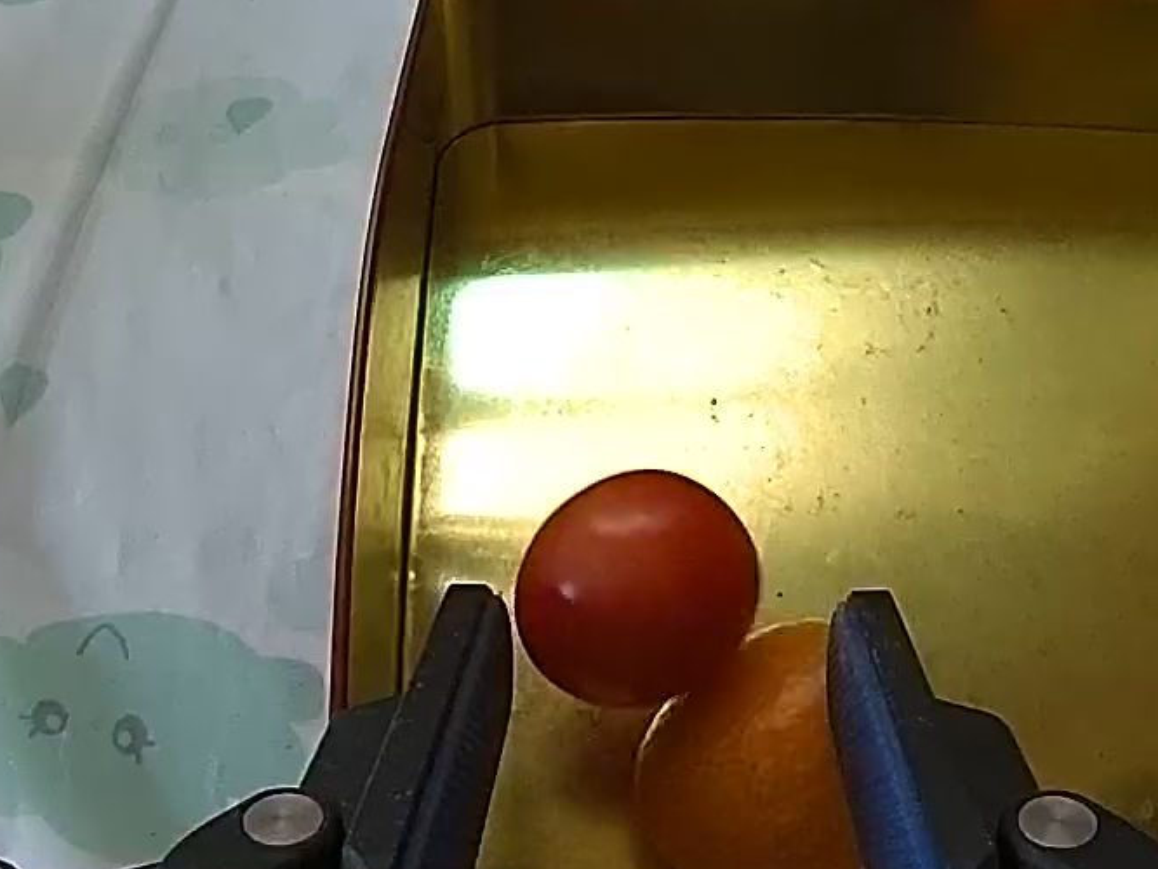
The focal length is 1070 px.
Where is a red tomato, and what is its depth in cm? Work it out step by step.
Pixel: (633, 593)
Opposite edges: (570, 500), (698, 677)
Size in pixels = sqrt((698 - 570)^2 + (677 - 500)^2) = 218 px
Actual size ≈ 2.6 cm
Distance from the camera = focal length * actual size / size in pixels = 1070 * 2.6 / 218 = 12.8 cm
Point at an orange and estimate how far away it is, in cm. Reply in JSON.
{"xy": [739, 805], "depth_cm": 12.1}
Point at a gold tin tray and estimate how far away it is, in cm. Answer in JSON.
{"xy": [1028, 287], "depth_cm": 21.8}
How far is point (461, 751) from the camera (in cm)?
9.0
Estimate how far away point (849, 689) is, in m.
0.103
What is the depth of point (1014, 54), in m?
0.232
